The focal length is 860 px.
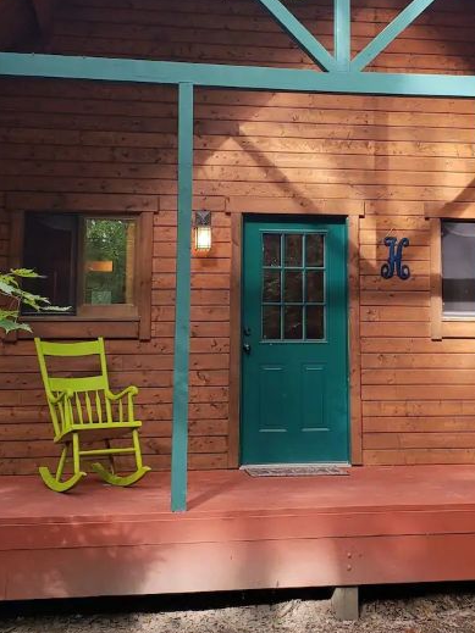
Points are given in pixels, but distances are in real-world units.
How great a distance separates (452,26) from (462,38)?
13 cm

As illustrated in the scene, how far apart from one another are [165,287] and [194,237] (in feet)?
1.41

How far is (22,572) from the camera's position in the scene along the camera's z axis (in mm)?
4744

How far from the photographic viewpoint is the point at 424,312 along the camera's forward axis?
262 inches

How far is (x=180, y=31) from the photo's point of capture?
21.1 ft

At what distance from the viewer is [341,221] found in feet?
21.8

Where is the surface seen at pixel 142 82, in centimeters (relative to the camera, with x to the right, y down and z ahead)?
(-53, -129, 466)

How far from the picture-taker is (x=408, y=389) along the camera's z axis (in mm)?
6640

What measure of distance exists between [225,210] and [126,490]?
6.97ft

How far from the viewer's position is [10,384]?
6313 millimetres

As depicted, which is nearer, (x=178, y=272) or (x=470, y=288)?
(x=178, y=272)

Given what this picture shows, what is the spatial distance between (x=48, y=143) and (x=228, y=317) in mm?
1857

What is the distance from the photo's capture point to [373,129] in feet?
21.7

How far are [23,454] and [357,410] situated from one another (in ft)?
7.93

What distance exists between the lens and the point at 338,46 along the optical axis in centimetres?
482

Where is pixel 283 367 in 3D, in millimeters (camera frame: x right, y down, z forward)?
(354, 372, 6571)

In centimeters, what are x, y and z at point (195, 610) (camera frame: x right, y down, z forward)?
(-22, 161, 505)

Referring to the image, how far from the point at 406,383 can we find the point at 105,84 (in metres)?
3.21

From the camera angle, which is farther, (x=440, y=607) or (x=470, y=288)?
(x=470, y=288)

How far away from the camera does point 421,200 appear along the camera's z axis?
262 inches
